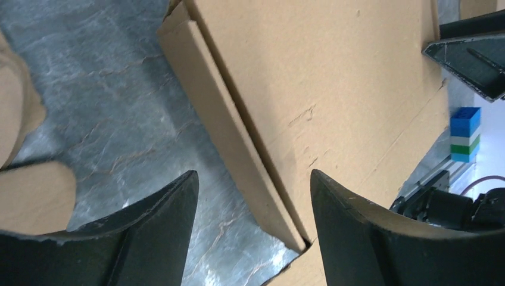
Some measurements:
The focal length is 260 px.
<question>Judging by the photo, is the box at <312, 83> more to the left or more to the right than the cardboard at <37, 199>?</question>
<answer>right</answer>
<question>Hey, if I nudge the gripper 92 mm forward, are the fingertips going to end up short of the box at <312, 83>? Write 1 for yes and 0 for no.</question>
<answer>0</answer>
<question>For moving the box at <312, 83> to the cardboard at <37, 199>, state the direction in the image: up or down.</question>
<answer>down</answer>
